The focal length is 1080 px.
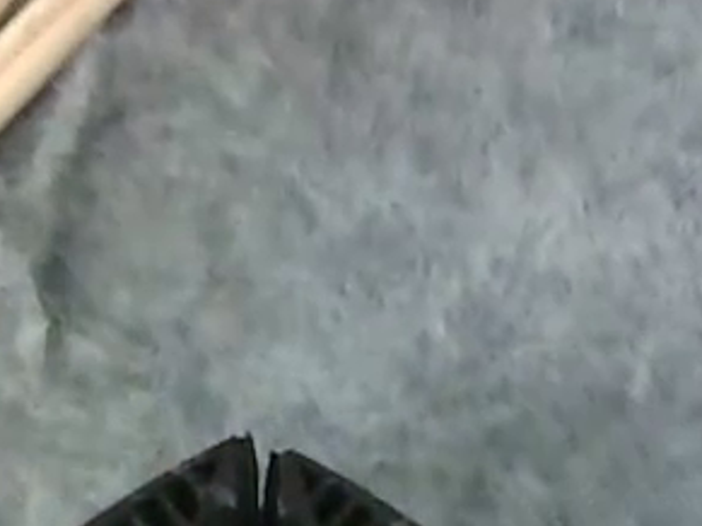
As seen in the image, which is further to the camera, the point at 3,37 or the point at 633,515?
the point at 3,37

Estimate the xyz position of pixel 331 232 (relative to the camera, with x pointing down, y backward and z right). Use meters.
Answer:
(-0.004, -0.162, -0.003)

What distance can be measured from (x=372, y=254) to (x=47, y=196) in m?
0.051

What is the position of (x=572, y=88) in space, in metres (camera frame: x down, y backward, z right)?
(-0.026, -0.163, 0.033)

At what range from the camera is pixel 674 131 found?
0.160 m

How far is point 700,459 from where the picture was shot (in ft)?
0.491

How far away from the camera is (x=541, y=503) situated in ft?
0.494

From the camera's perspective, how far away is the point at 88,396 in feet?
0.525

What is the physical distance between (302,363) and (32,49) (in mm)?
65

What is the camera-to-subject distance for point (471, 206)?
0.161m

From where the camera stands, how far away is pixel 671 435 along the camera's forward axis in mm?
151

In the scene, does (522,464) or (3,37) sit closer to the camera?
(522,464)

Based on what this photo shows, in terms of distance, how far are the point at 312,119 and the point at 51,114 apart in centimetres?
4.1

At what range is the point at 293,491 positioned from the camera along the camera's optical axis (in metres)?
0.121

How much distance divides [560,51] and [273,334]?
0.060 meters

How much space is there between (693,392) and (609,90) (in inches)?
1.81

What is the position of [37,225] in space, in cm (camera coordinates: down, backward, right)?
(-0.6, -16.7, -4.8)

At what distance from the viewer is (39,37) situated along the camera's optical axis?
171 millimetres

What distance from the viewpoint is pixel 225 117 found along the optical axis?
16.8cm

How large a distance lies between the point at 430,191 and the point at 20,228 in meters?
0.063
